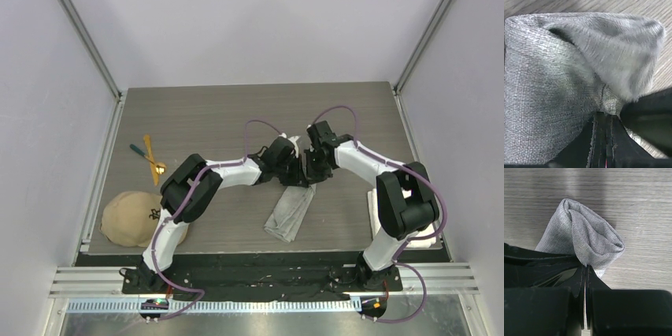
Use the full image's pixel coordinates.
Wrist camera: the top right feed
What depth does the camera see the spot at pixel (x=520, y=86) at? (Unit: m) That's 0.130 m.
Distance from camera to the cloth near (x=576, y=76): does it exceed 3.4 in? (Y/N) Y
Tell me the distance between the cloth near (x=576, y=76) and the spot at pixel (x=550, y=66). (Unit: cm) It's about 1.6 cm.
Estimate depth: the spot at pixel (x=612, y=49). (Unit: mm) It's roughly 148 mm from the lens.
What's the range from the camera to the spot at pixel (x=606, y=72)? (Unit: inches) 5.9 in, roughly.
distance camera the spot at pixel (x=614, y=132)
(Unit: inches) The spot at pixel (x=614, y=132) sits about 4.4 in away.
